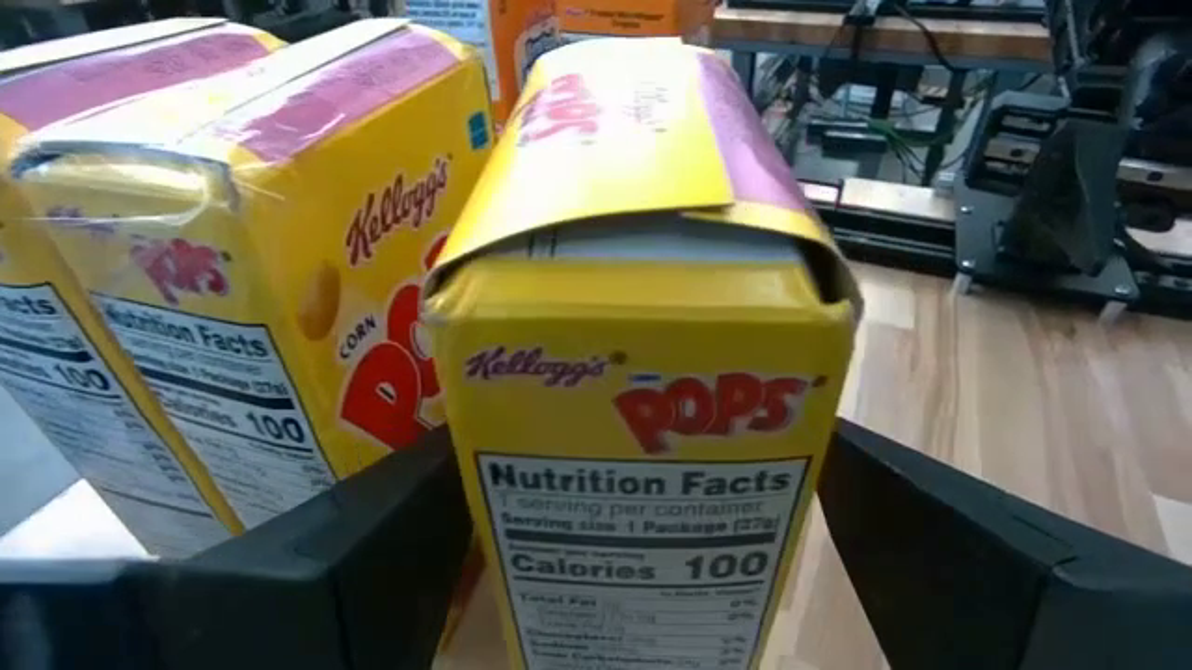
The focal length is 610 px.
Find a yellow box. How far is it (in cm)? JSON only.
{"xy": [643, 306], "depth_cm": 6.0}
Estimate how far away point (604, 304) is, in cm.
6.0
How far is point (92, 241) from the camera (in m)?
0.087
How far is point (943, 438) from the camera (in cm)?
38.6
